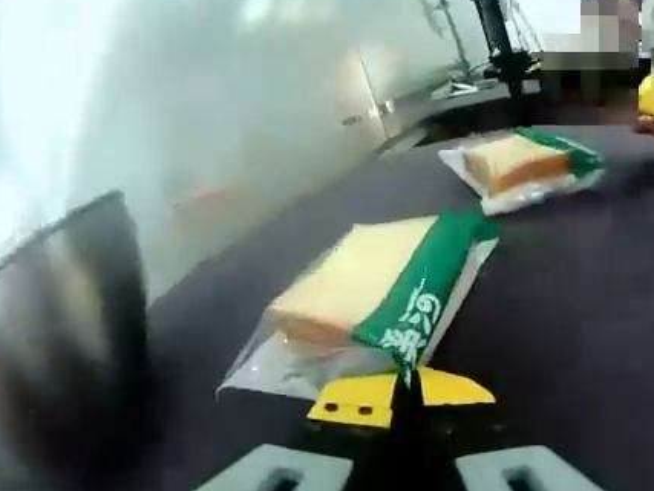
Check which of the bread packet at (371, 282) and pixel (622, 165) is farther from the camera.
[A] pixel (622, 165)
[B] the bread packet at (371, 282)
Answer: A
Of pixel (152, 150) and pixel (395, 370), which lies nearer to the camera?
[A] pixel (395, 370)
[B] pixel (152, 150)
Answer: A
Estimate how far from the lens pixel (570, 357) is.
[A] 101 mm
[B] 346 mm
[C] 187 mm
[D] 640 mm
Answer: A
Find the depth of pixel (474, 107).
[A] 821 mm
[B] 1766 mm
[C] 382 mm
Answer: A
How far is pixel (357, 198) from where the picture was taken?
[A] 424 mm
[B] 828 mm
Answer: A
